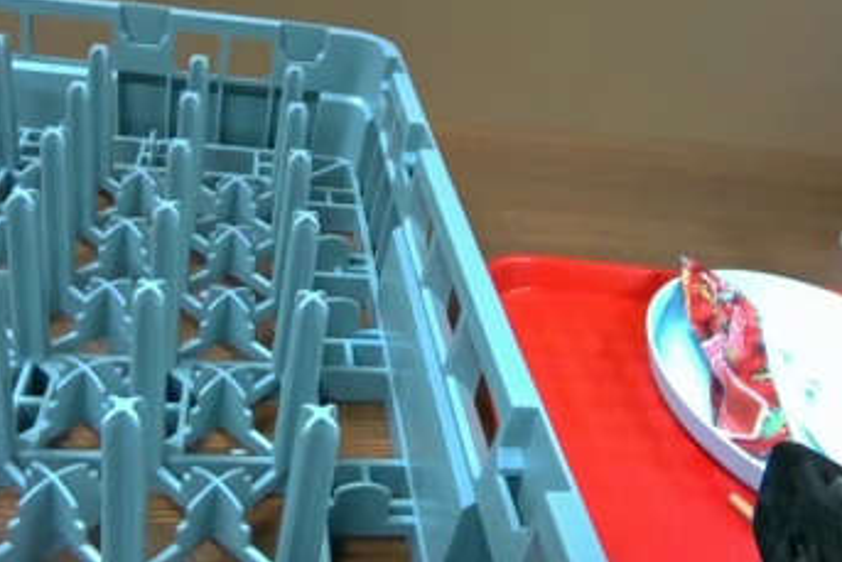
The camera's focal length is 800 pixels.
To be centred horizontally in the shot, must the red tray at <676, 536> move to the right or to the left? left
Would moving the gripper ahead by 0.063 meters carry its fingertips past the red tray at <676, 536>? no
